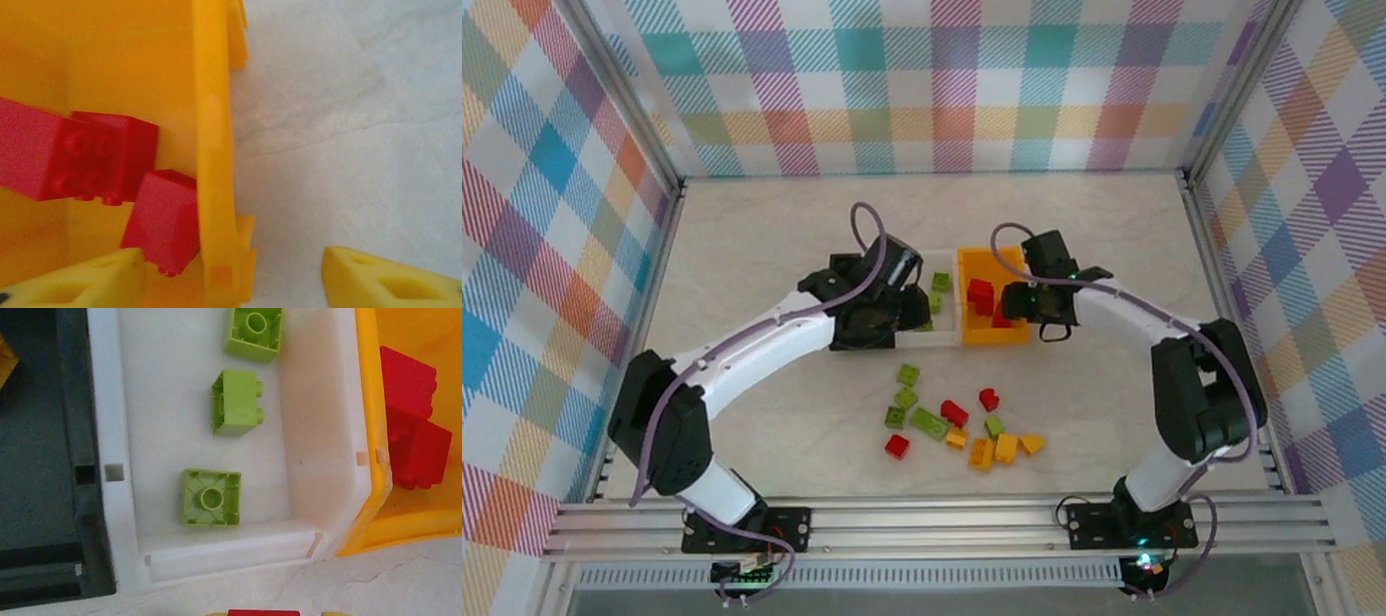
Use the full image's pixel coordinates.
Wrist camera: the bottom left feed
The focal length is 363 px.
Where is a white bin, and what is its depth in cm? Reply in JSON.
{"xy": [104, 413], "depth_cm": 13.6}
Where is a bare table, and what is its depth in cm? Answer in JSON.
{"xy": [425, 588], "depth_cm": 28.7}
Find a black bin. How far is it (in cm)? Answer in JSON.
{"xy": [29, 506], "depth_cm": 19.2}
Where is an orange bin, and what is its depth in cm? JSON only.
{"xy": [443, 330], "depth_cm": 25.7}
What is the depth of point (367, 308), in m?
0.18
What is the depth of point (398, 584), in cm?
27.8
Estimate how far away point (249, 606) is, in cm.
23.6
